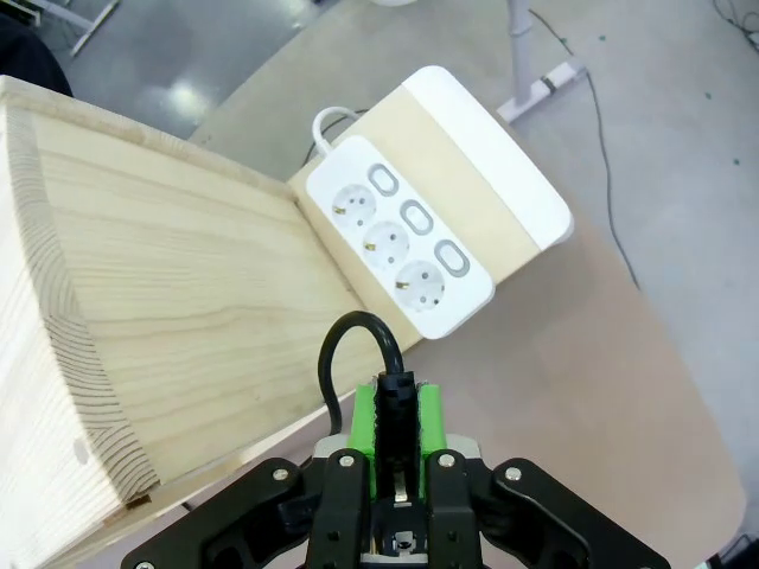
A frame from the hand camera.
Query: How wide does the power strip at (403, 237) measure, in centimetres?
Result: Roughly 6.9 cm.
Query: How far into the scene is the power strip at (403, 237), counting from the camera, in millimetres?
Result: 328 mm from the camera.
